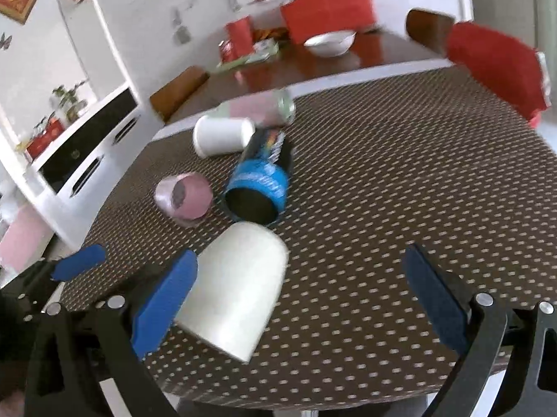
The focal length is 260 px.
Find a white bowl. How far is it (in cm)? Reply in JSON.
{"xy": [332, 44], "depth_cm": 74.0}
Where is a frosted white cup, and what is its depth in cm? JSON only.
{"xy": [228, 307], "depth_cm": 15.2}
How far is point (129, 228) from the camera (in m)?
0.366
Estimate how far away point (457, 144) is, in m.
0.304
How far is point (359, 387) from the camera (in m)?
0.138
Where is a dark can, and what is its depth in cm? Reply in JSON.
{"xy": [255, 194], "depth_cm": 26.5}
